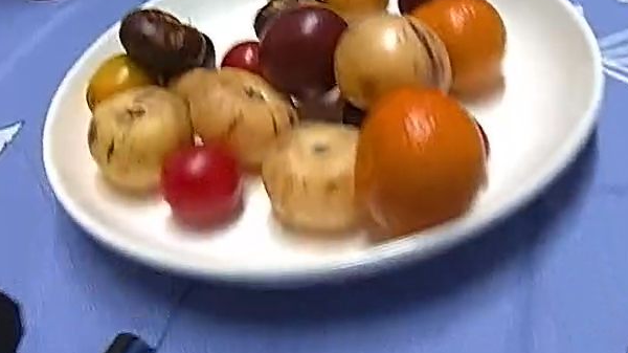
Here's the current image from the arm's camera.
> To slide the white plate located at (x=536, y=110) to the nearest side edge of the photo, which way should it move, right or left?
Right
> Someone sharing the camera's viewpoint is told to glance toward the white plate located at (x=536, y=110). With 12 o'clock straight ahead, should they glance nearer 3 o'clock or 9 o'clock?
3 o'clock
